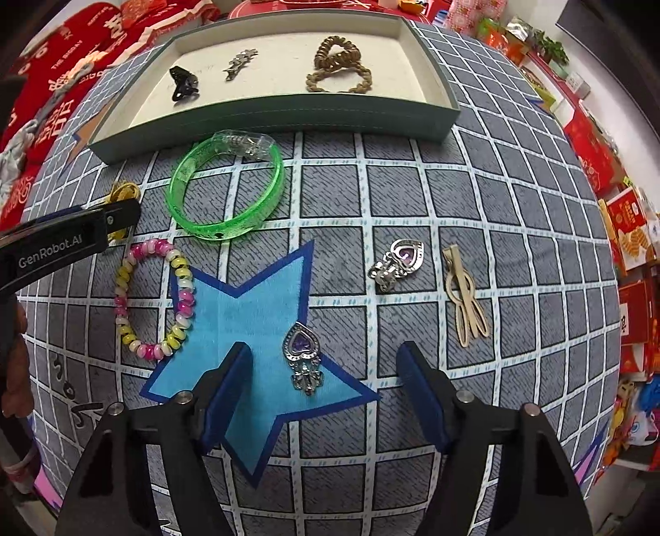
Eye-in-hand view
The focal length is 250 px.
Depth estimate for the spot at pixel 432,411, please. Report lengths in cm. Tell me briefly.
From the lens, the spot at pixel 432,411 is about 7.0 centimeters away.
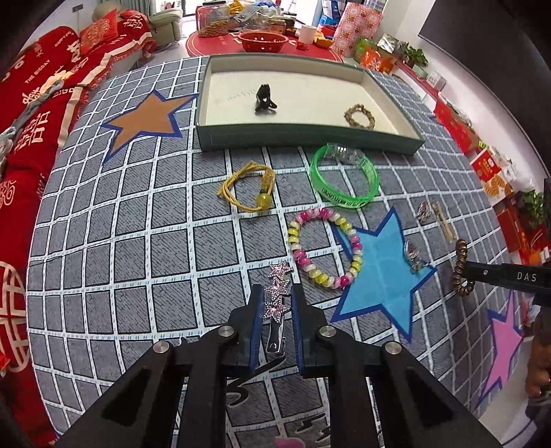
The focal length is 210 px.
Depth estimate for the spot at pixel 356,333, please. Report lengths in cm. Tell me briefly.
From the lens, the spot at pixel 356,333 is about 15.0 centimeters away.
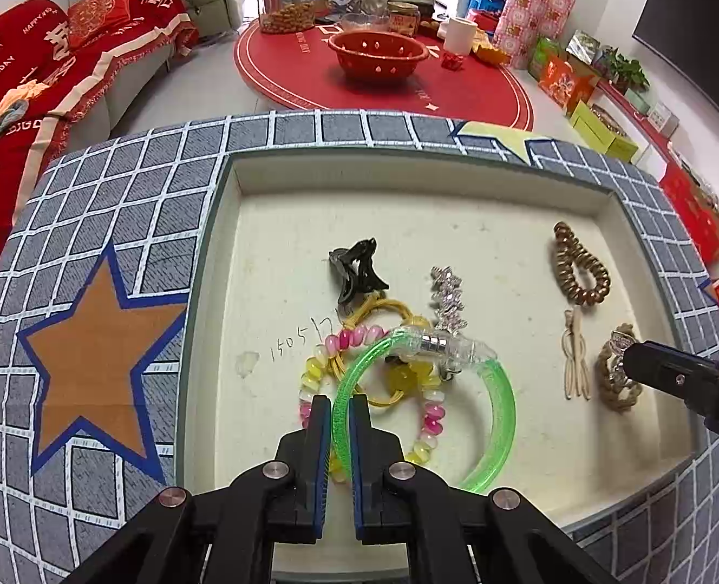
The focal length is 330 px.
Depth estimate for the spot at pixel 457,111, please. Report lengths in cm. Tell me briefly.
From the lens, the spot at pixel 457,111 is about 50.0 centimeters away.
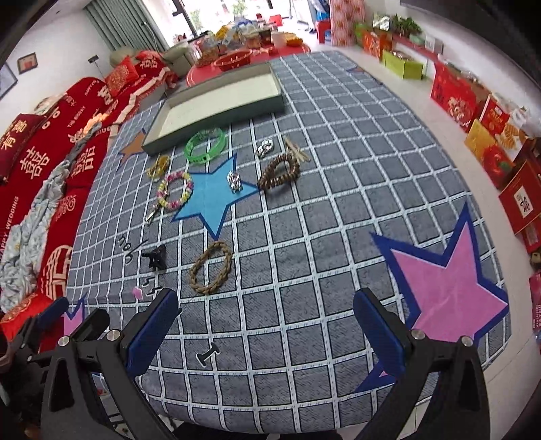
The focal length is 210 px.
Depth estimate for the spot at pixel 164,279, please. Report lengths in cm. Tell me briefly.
From the lens, the spot at pixel 164,279 is about 23.7 centimeters away.
